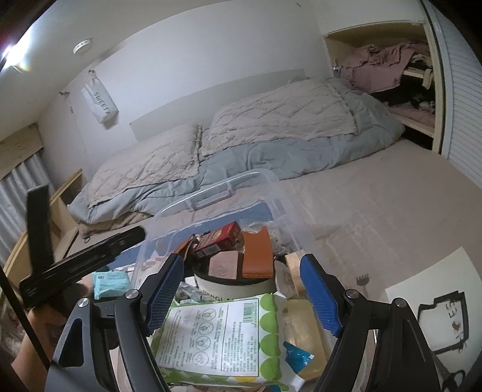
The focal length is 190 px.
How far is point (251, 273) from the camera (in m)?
0.253
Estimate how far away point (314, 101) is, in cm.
67.9
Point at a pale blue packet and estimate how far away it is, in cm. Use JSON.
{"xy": [111, 283], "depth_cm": 42.9}
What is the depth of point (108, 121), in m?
0.881
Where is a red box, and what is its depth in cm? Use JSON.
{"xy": [220, 240], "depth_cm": 31.8}
